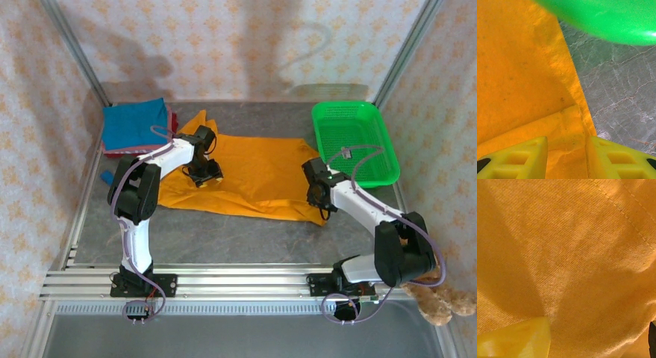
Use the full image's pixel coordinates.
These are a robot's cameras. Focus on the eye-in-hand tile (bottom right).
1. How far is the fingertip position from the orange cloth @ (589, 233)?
0.045 m
